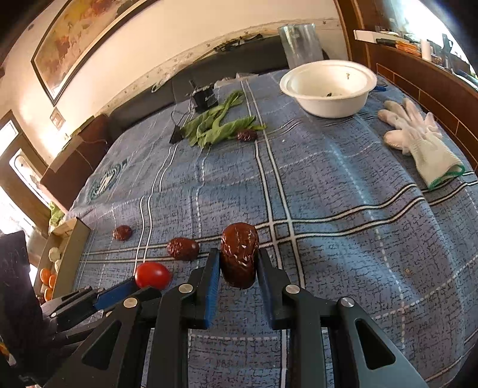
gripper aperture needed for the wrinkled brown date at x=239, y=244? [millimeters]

approximately 22 mm

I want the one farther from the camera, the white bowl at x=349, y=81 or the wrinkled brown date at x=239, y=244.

the white bowl

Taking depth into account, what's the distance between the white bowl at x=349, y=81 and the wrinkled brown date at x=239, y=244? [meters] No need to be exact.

approximately 0.30 m

